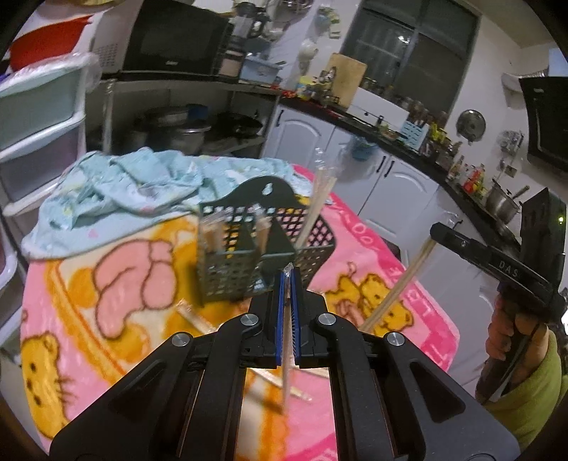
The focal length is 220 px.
Question: how far away is the surface at (348, 333) from the camera in this shot
Answer: 6.8 centimetres

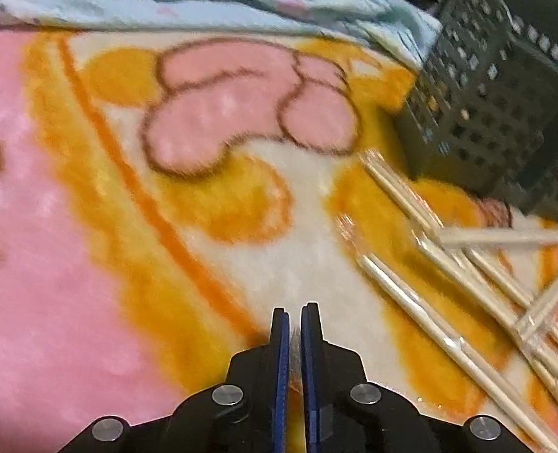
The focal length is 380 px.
Question: how far away is the surface at (267, 328) from the camera in this shot
Answer: 13.6 centimetres

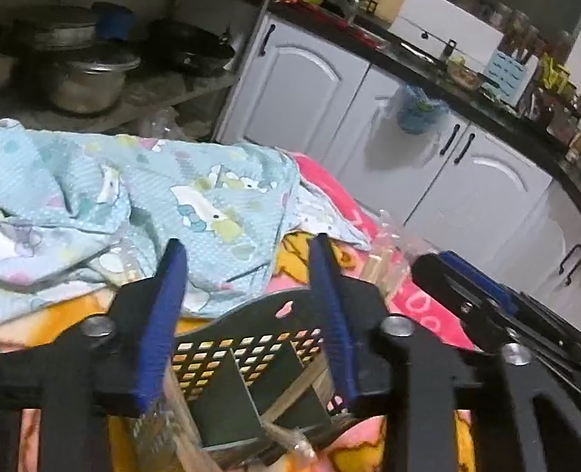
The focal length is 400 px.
Question: how far away is the surface at (413, 210) from the camera in this shot
Answer: 151.5 centimetres

